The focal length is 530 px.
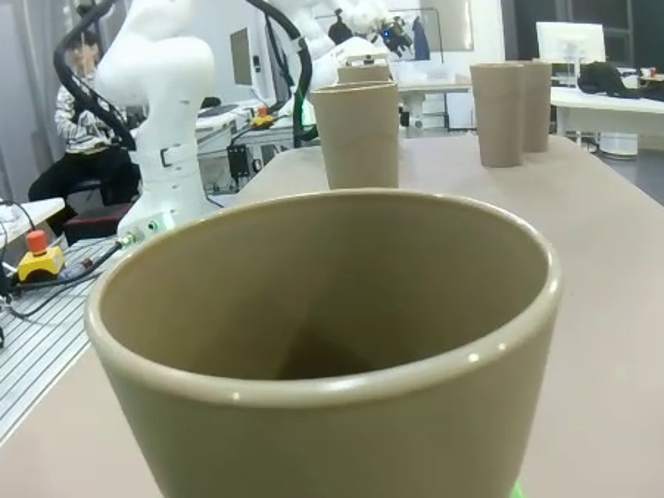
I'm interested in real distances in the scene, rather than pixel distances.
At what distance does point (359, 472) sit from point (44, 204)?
131.5 centimetres

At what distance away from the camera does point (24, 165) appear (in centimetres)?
364.6

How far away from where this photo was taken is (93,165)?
3.10 meters

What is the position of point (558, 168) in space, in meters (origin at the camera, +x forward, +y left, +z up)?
(0.790, -0.356, 0.132)

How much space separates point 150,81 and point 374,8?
168.7cm

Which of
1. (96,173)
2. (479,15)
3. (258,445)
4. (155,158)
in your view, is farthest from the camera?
(479,15)

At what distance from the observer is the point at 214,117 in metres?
2.88

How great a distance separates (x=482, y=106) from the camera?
2.589 feet

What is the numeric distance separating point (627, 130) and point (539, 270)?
1895 millimetres

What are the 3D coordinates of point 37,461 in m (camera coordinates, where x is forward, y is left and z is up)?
(0.274, 0.180, -0.127)

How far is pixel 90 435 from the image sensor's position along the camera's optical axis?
29.8cm

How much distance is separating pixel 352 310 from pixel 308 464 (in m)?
0.07

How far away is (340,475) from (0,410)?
66.7 cm

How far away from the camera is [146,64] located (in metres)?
0.84

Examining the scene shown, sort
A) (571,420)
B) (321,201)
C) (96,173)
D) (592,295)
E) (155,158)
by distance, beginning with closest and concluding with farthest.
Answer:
(321,201)
(571,420)
(592,295)
(155,158)
(96,173)

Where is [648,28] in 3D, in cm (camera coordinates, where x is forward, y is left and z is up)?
(476.3, -341.6, 245.8)

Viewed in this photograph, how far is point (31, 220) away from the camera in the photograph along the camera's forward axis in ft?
3.42

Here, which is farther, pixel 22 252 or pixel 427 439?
pixel 22 252

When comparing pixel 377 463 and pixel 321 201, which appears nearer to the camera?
pixel 377 463

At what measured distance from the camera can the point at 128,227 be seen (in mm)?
973

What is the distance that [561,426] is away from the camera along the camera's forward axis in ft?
0.88

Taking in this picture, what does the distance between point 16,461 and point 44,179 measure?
334.6 cm

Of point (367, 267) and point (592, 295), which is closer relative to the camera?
point (367, 267)
